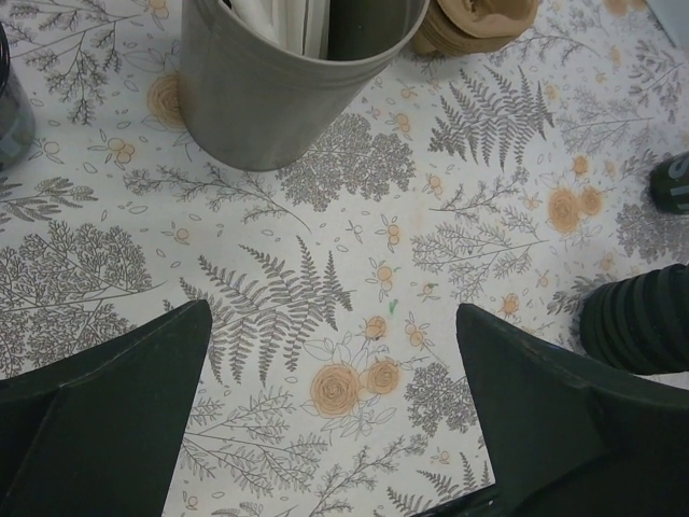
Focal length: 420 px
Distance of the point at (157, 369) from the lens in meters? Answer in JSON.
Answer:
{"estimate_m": 0.107}
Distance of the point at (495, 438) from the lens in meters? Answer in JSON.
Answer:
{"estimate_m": 0.114}
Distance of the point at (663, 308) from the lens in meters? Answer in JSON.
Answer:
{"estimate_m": 0.337}
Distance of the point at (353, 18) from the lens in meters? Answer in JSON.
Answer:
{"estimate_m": 0.246}
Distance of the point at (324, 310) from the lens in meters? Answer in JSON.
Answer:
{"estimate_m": 0.323}
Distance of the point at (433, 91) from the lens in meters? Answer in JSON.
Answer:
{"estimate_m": 0.373}
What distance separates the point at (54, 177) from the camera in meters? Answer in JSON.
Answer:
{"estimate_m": 0.264}
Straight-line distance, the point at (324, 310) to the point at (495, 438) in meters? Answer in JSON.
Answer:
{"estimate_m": 0.216}
